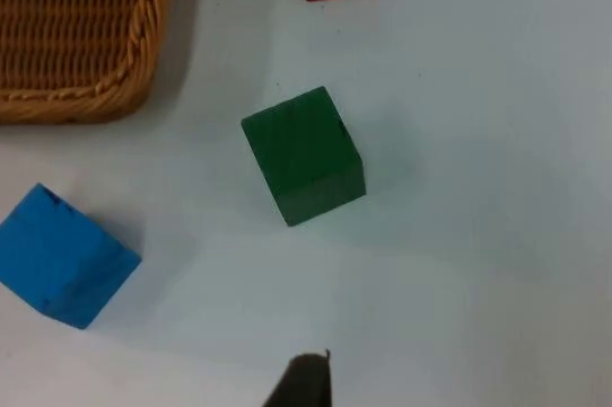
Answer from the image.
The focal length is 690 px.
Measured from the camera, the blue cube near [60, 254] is 340 mm away.
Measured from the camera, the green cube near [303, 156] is 350 mm away.
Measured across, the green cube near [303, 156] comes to 48 mm.
